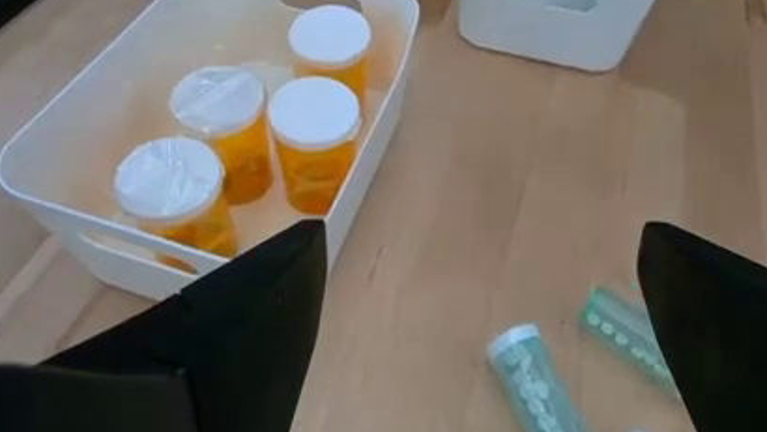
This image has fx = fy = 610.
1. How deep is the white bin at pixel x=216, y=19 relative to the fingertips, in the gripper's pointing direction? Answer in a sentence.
Projected onto the approach axis, the distance from the fingertips to the white bin at pixel x=216, y=19 comes to 28.4 cm.
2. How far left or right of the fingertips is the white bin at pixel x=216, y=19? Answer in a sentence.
The left/right displacement of the white bin at pixel x=216, y=19 relative to the tool tip is 14.2 cm left.
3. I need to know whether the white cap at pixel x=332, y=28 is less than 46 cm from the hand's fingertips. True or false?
true
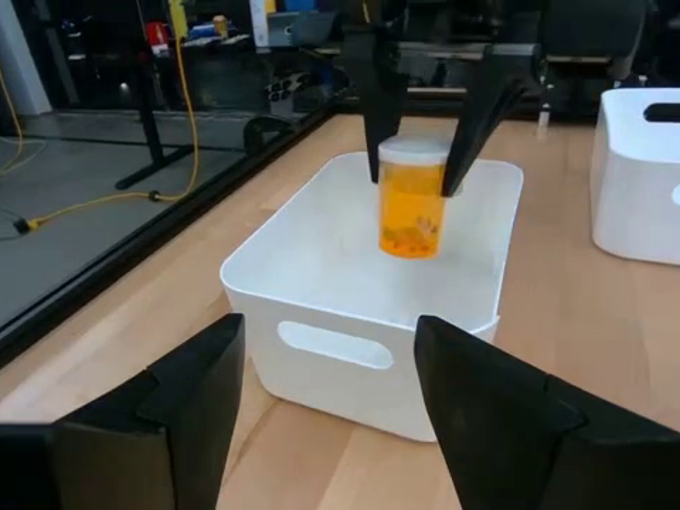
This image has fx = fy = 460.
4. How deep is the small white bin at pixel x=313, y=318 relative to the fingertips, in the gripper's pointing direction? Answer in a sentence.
Projected onto the approach axis, the distance from the fingertips to the small white bin at pixel x=313, y=318 comes to 9.3 cm.
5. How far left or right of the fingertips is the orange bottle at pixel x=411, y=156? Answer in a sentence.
The left/right displacement of the orange bottle at pixel x=411, y=156 relative to the tool tip is 5.8 cm right.
